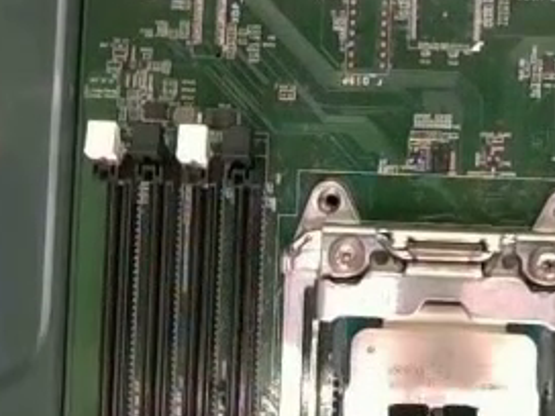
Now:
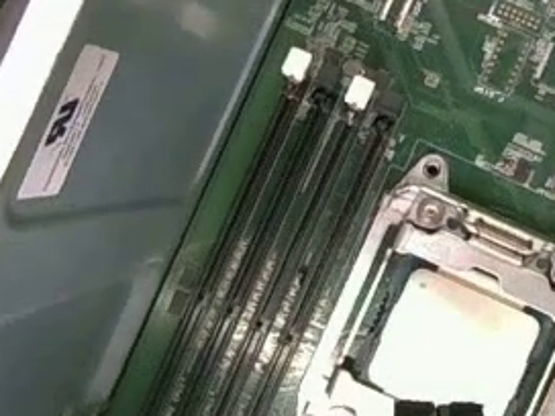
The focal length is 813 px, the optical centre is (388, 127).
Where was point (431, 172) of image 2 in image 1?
[330, 204]
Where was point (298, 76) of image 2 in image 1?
[111, 154]
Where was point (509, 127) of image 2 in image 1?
[403, 112]
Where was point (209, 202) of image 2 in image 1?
[75, 350]
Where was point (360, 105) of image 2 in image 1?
[200, 159]
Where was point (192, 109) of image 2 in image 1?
out of view
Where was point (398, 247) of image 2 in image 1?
[324, 314]
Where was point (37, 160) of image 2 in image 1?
out of view
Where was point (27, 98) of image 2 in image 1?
out of view
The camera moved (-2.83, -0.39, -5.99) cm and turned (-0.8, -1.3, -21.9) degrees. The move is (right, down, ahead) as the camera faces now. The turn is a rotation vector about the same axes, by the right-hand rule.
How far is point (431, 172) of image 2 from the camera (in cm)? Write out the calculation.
Same point in image 1: (330, 204)
Lens distortion: small
With the camera's turn undone = (330, 204) rotated by (0.8, 1.3, 21.9) degrees = (326, 169)
Disparity in x = 326 - 431 = -105 px
Pixels from centre = 326 - 388 = -62 px
Depth = (focal length · move right - pixels from centre · move ahead) / disparity = (813 · (-2.83) - (-62) · (-5.99)) / (-105) = (-2300.79 - 371.38) / (-105) = -2672.17 / (-105) = 25.4 cm
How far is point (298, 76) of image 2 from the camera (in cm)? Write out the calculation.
Same point in image 1: (111, 154)
Lens distortion: small
With the camera's turn undone = (111, 154) rotated by (0.8, 1.3, 21.9) degrees = (143, 42)
Disparity in x = 143 - 298 = -155 px
Pixels from centre = 143 - 388 = -245 px
Depth = (focal length · move right - pixels from centre · move ahead) / disparity = (813 · (-2.83) - (-245) · (-5.99)) / (-155) = (-2300.79 - 1467.55) / (-155) = -3768.34 / (-155) = 24.3 cm
